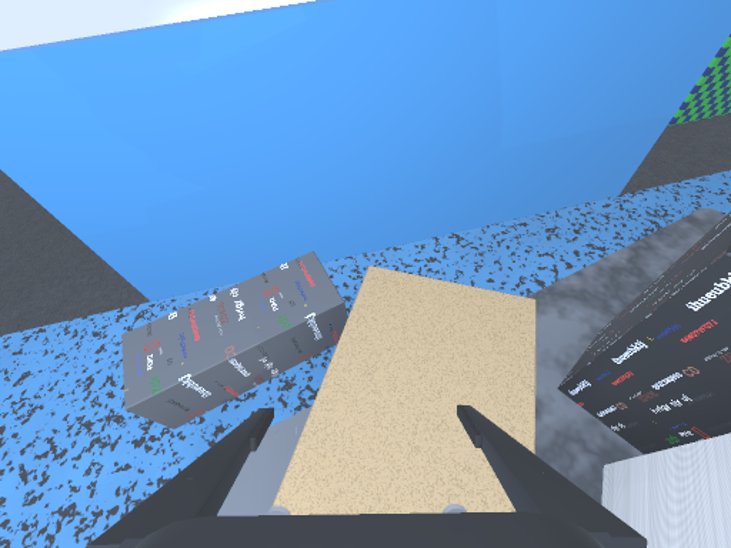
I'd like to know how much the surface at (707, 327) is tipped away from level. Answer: ~90 degrees
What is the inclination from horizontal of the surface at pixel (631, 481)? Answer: ~90 degrees
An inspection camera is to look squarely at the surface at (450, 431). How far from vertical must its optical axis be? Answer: ~0 degrees
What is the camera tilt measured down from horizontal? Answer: ~52 degrees
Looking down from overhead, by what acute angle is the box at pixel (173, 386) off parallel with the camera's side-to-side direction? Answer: ~28 degrees
